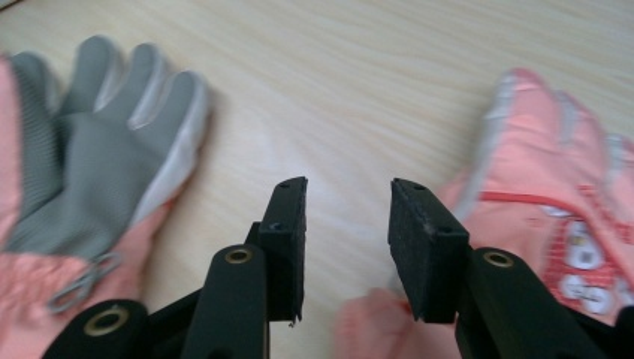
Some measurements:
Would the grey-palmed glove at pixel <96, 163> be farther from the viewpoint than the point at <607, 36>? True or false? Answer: False.
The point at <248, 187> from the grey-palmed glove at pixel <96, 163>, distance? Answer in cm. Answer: About 7.5 centimetres.
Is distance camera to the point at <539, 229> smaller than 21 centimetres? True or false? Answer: True.
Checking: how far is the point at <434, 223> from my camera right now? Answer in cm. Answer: About 7.3 centimetres.
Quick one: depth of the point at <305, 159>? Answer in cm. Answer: About 19.6 centimetres.
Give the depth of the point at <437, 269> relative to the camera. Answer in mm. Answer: About 71 millimetres.
